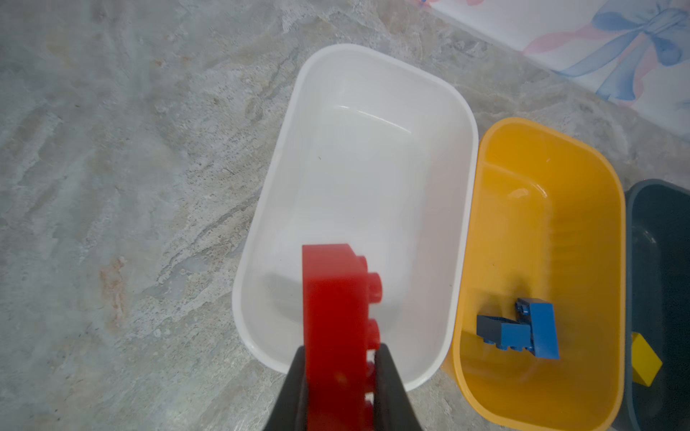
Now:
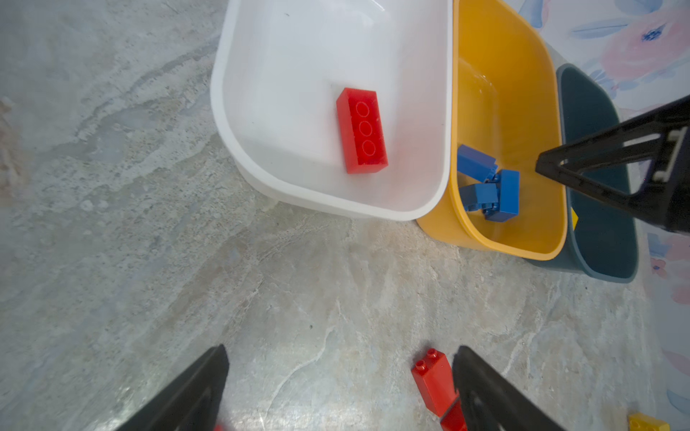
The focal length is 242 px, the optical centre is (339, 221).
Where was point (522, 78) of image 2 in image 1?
[581, 193]
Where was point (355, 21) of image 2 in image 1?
[384, 150]
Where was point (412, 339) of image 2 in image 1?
out of view
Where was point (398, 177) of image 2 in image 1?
[409, 313]
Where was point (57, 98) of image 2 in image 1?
[150, 253]
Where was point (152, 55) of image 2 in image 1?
[212, 211]
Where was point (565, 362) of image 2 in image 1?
out of view
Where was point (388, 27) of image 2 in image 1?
[418, 150]
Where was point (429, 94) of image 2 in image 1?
[445, 242]
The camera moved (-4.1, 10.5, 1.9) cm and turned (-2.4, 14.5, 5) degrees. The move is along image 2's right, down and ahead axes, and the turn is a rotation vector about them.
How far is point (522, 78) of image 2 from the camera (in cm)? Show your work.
In image 1: (581, 193)
Lens distortion: small, but non-square pixels can throw off triangulation
Estimated depth: about 29.7 cm
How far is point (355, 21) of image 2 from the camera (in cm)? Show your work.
In image 1: (384, 150)
Lens distortion: small, but non-square pixels can throw off triangulation
Estimated depth: about 24.2 cm
